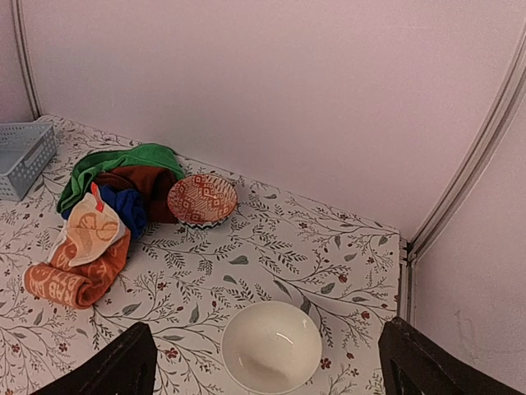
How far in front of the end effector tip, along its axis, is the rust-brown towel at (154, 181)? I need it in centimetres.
Moving straight along its axis, the tool tip reaches the level of the rust-brown towel at (154, 181) after 37.1 centimetres.
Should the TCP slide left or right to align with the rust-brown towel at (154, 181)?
From the hand's current position, the rust-brown towel at (154, 181) is to the left.
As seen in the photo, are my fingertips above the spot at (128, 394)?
Yes.
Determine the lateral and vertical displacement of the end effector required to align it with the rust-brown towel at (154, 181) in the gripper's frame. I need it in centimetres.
The in-plane displacement from the gripper axis to the rust-brown towel at (154, 181) amounts to 19.3 centimetres to the left and 8.8 centimetres down.
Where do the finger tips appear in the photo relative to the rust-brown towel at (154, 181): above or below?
In the photo, the finger tips are below the rust-brown towel at (154, 181).
